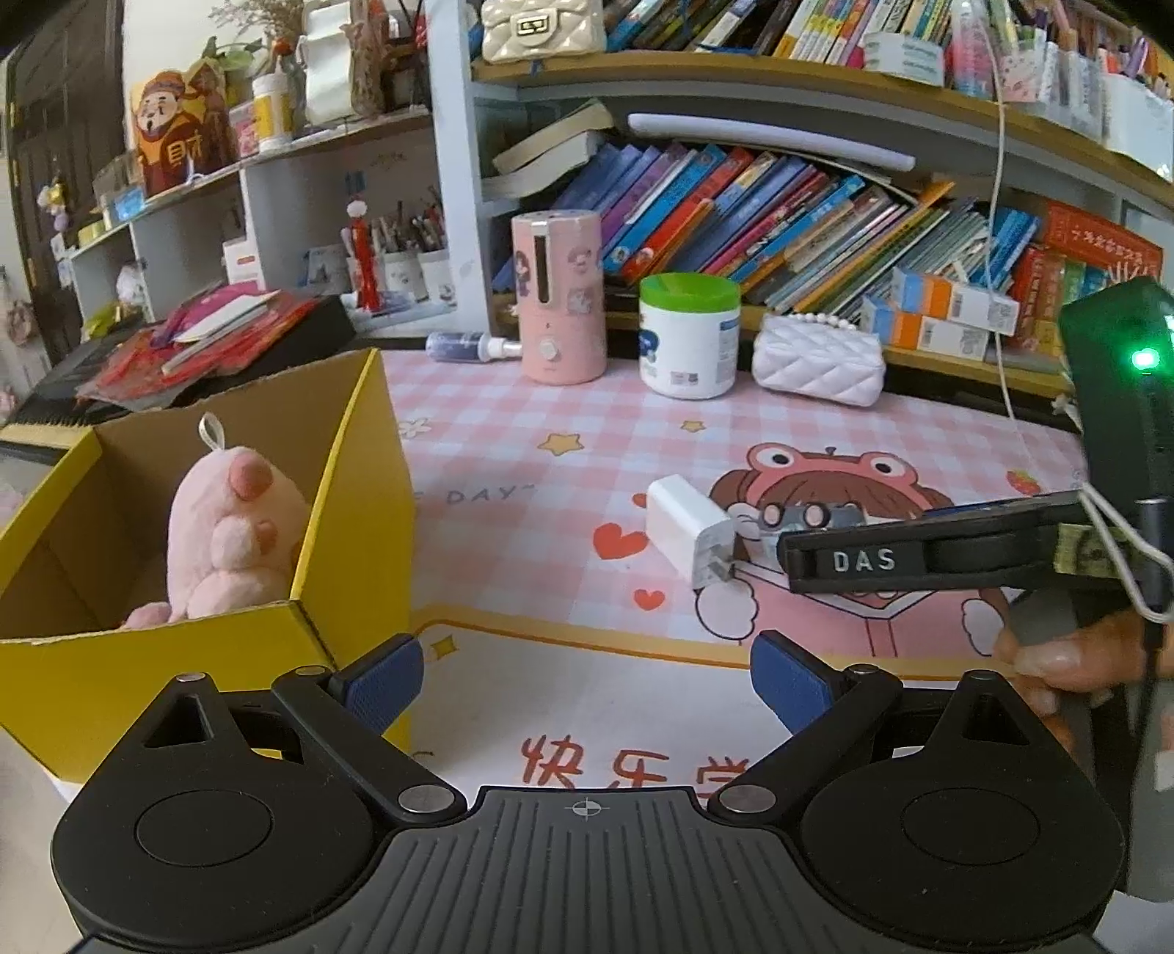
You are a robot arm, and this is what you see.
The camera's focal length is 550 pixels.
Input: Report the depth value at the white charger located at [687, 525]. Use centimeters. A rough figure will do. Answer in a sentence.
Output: Measured from the camera, the white charger located at [687, 525] is 29 cm away.
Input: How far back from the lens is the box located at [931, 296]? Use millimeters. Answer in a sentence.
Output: The camera sees the box located at [931, 296] at a depth of 472 mm.
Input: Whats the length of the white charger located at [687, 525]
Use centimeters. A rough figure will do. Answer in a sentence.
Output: Judging from the image, the white charger located at [687, 525] is about 7 cm long.
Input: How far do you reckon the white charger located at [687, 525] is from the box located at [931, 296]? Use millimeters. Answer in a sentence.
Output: The estimated distance from the box located at [931, 296] to the white charger located at [687, 525] is 432 mm.
